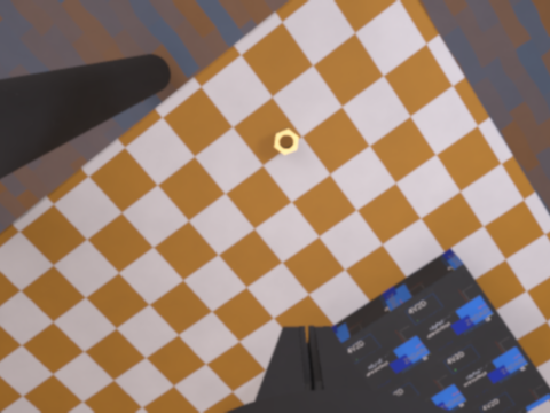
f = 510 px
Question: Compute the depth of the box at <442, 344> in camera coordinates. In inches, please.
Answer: 18.6

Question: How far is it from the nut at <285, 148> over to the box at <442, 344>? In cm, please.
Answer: 23.2

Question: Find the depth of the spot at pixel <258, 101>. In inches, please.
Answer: 17.1

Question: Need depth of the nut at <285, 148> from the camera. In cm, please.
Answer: 44.1

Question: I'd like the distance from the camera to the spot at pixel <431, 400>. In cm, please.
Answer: 49.3

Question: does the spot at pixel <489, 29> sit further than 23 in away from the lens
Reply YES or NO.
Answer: YES

